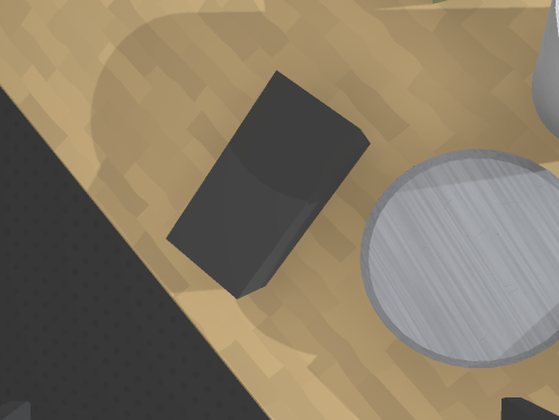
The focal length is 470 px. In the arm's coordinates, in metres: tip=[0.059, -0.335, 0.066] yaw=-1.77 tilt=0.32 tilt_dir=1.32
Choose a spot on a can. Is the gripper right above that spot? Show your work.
Can: pixel (478, 259)
Where the gripper would land: (347, 310)
Error right in the picture ≈ 0.054 m
Error up in the picture ≈ 0.030 m
Picture right, in the arm's axes = (cos(yaw), sin(yaw)) = (cos(-1.77), sin(-1.77)) = (-0.198, -0.980)
Picture up, in the arm's axes = (-sin(yaw), cos(yaw)) = (0.980, -0.198)
Move = error right × picture right + error up × picture up = 0.054 × (-0.198, -0.980) + 0.030 × (0.980, -0.198) = (0.019, -0.059) m
Target = tip + move = (0.059, -0.335) + (0.019, -0.059) = (0.078, -0.394) m
Length of the move = √(0.019² + (-0.059)²) = 0.062 m
Lined up (within 0.02 m)? 0.062 ≥ 0.02, so no
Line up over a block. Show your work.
Block: pixel (267, 186)
Where the gripper would land: (347, 310)
Error right in the picture ≈ -0.028 m
Error up in the picture ≈ 0.059 m
Picture right, in the arm's axes = (cos(yaw), sin(yaw)) = (cos(-1.77), sin(-1.77)) = (-0.198, -0.980)
Picture up, in the arm's axes = (-sin(yaw), cos(yaw)) = (0.980, -0.198)
Move = error right × picture right + error up × picture up = -0.028 × (-0.198, -0.980) + 0.059 × (0.980, -0.198) = (0.063, 0.016) m
Target = tip + move = (0.059, -0.335) + (0.063, 0.016) = (0.122, -0.319) m
Length of the move = √(0.063² + 0.016²) = 0.065 m
Lined up already (within 0.02 m)? 0.065 ≥ 0.02, so no
